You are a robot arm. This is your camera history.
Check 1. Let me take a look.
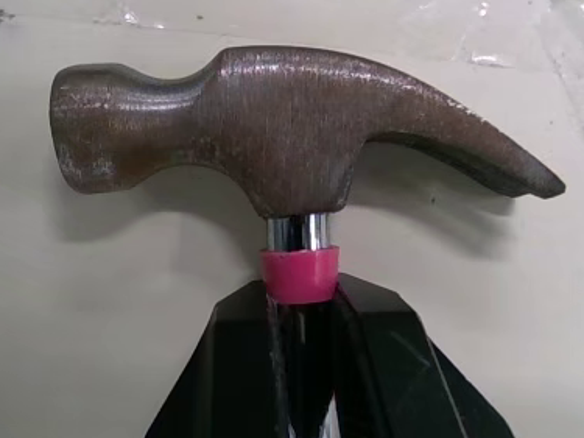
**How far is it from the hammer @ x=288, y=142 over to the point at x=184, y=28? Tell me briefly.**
Close to 3.1 centimeters.

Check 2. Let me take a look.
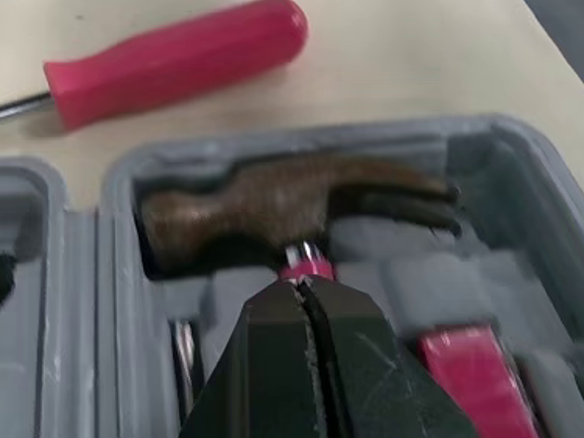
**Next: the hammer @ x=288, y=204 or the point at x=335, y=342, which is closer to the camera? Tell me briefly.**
The point at x=335, y=342, by the look of it.

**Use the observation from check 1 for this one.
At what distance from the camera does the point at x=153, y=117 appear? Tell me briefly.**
8.8 centimeters or so.

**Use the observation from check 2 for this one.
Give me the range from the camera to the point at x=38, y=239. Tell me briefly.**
About 14.6 centimeters.

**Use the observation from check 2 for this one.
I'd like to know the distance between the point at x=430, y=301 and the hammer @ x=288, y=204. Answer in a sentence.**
I get 4.0 centimeters.

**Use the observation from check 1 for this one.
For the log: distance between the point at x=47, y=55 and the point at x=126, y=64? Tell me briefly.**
Roughly 1.4 centimeters.

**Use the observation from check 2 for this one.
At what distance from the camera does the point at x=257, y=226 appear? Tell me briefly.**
Roughly 14.8 centimeters.

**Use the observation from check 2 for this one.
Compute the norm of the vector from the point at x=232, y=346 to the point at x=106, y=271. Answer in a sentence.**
It's about 7.3 centimeters.

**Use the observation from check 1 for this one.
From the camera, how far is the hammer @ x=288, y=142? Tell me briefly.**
9.0 centimeters from the camera.

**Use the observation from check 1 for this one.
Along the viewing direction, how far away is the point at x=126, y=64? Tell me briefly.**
10.3 centimeters from the camera.

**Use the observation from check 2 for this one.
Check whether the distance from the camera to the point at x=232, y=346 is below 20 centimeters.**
yep

